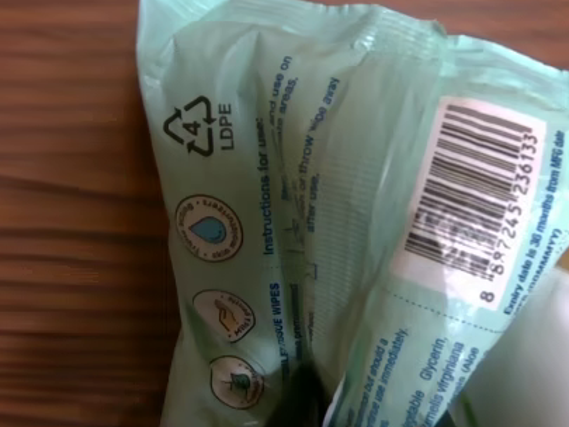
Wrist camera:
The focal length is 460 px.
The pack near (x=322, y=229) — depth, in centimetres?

7.2 cm or so.

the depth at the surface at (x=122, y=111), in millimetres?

Estimated at 111 mm.

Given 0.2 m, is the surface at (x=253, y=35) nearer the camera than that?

Yes.

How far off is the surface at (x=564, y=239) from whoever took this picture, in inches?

Somewhere near 2.4 in.

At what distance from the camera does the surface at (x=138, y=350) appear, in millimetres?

About 114 mm.

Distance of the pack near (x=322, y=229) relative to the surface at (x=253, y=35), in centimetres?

Roughly 4.1 cm.

